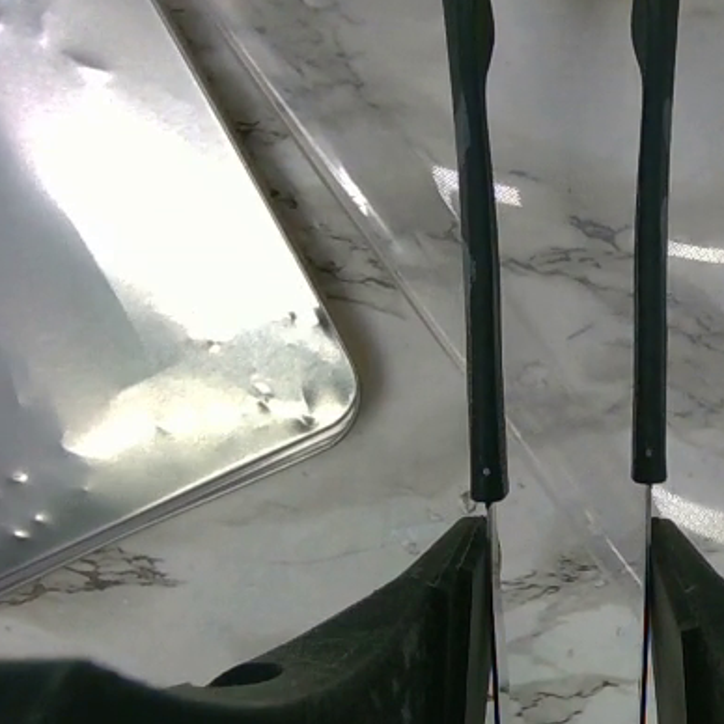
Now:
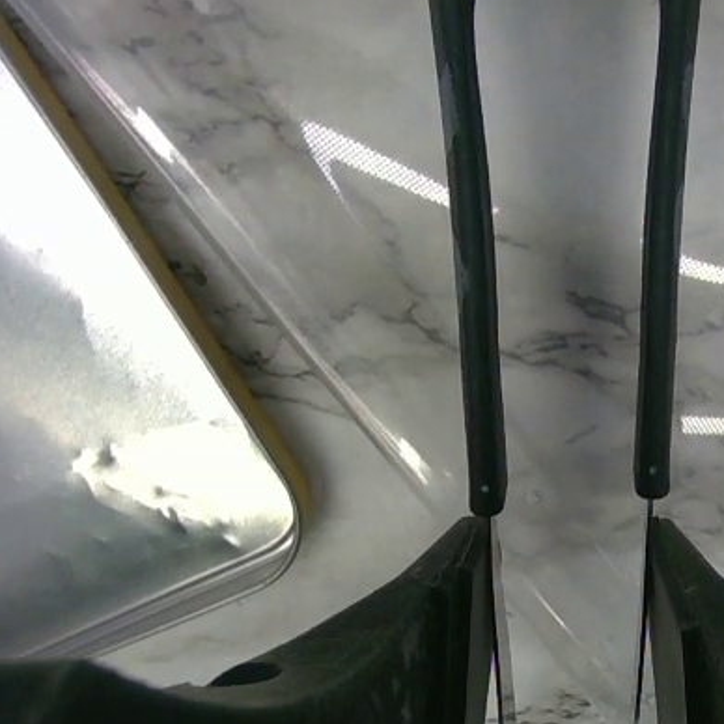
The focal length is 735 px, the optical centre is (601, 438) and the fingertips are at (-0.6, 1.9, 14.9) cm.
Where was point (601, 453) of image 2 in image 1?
[596, 348]
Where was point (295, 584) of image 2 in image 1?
[350, 456]
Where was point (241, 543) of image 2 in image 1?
[309, 420]
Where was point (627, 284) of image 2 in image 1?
[616, 210]
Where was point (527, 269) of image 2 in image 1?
[538, 198]
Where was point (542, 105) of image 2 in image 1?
[551, 74]
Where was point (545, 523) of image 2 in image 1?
[551, 405]
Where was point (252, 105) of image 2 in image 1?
[341, 72]
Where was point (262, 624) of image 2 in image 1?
[321, 491]
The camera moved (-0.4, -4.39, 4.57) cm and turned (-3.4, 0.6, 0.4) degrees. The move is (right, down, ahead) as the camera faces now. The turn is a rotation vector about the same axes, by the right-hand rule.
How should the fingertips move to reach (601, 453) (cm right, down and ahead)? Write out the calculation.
In image 1: (596, 348)
Lens distortion: small
Corrected for the turn = (596, 348) rotated by (3.4, -0.6, -0.4) degrees = (587, 303)
Parallax in y = 303 - 453 = -150 px
Pixels from centre = 303 - 438 = -135 px
Depth = (focal length * move down - pixels from centre * move ahead) / parallax = (735 * (-4.39) - (-135) * 4.57) / (-150) = (-3226.65 - (-616.95)) / (-150) = -2609.7 / (-150) = 17.4 cm
Right of the camera = (x - centre x) * depth / focal length = (601 - 601) * 17.4 / 735 = 0.0 cm
Down from the camera = (y - centre y) * depth / focal length = (453 - 438) * 17.4 / 735 = 0.4 cm
From the fingertips = (right, down, depth) - fingertips = (0.0, 0.4, 17.4) - (-0.6, 1.9, 14.9) = (0.6, -1.5, 2.5) cm
Would closing now pinch that exact spot? no
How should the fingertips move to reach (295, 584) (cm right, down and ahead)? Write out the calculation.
In image 1: (350, 456)
Lens distortion: small
Corrected for the turn = (350, 456) rotated by (3.4, -0.6, -0.4) degrees = (341, 414)
Parallax in y = 414 - 584 = -170 px
Pixels from centre = 414 - 438 = -24 px
Depth = (focal length * move down - pixels from centre * move ahead) / parallax = (735 * (-4.39) - (-24) * 4.57) / (-170) = (-3226.65 - (-109.68)) / (-170) = -3116.97 / (-170) = 18.3 cm
Right of the camera = (x - centre x) * depth / focal length = (295 - 601) * 18.3 / 735 = -7.6 cm
Down from the camera = (y - centre y) * depth / focal length = (584 - 438) * 18.3 / 735 = 3.6 cm
From the fingertips = (right, down, depth) - fingertips = (-7.6, 3.6, 18.3) - (-0.6, 1.9, 14.9) = (-7.0, 1.7, 3.4) cm
Would closing now pinch that exact spot? no
